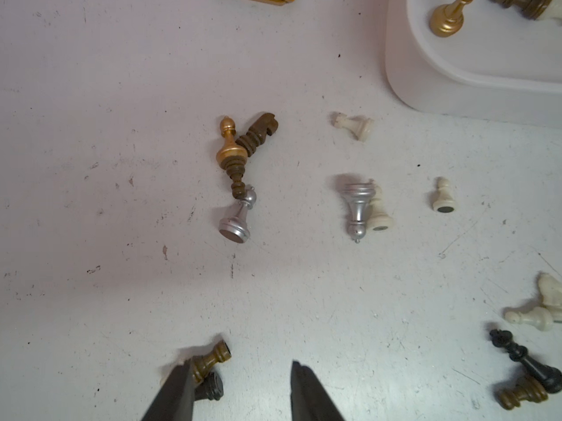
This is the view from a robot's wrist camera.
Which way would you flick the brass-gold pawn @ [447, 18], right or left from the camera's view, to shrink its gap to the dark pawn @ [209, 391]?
left
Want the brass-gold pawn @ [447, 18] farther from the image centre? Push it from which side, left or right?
left
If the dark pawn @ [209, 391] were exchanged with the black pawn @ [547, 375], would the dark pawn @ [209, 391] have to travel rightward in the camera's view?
yes
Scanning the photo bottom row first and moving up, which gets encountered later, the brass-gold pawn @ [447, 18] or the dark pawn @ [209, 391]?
the brass-gold pawn
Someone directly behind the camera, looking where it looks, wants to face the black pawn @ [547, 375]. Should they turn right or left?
right
